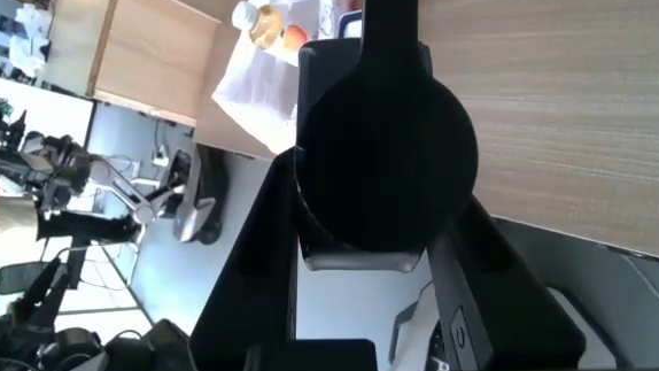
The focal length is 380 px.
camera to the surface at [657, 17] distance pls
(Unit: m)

Around 0.34m.

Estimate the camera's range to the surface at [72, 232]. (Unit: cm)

Around 283cm.

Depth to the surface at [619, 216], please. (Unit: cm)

Around 33cm.

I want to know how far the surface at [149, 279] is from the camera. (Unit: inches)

Around 112in.

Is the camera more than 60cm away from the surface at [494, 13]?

No.

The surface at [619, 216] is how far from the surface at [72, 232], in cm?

Around 335cm.

